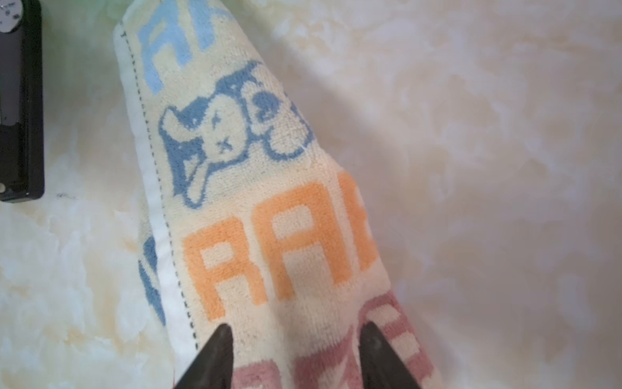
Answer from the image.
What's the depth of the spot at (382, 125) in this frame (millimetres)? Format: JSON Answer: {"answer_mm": 155}
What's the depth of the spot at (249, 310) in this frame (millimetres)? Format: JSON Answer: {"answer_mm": 123}
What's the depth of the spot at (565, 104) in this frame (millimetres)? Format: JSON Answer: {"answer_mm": 144}
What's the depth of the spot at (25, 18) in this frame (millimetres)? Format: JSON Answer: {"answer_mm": 182}
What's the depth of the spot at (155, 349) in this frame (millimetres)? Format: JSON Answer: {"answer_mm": 167}
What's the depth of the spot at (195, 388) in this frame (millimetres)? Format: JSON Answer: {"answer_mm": 66}
